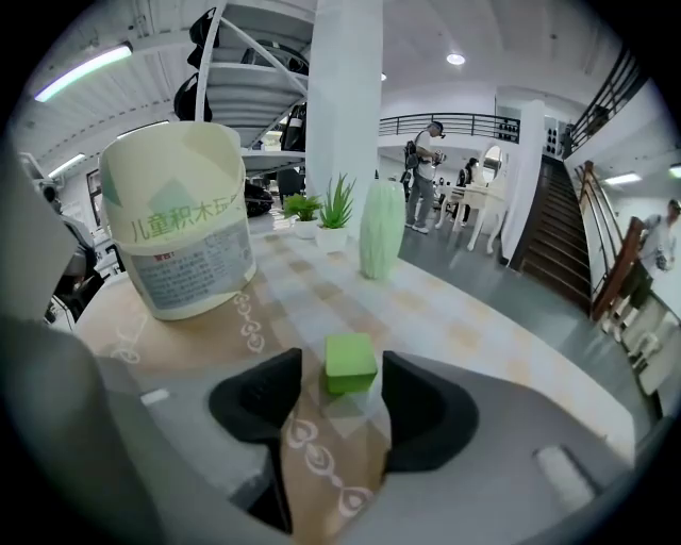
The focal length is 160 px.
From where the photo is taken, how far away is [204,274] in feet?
0.438

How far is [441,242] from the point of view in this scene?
81.92 inches

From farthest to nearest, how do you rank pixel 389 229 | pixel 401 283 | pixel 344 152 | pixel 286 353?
pixel 344 152 → pixel 401 283 → pixel 389 229 → pixel 286 353

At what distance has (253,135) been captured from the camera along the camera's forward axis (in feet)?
4.229

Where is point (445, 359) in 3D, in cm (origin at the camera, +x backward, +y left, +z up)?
(-11.8, -9.1, -7.6)

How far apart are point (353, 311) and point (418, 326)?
0.228 ft

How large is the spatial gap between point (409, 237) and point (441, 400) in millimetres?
2356

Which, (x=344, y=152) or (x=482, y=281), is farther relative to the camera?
(x=482, y=281)

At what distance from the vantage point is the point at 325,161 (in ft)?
1.839

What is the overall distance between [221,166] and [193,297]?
0.439 feet

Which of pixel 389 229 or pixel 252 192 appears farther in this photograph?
pixel 252 192

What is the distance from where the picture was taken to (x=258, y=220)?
1054 millimetres

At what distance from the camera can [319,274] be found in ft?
0.747

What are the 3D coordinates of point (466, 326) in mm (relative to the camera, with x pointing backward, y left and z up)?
(-149, -139, -60)

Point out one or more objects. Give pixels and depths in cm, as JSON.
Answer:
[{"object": "small green block", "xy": [350, 363], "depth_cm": 8.8}]

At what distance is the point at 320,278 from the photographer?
21.9cm

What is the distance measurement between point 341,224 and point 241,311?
0.201 m

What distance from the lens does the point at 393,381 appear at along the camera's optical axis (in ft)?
0.260
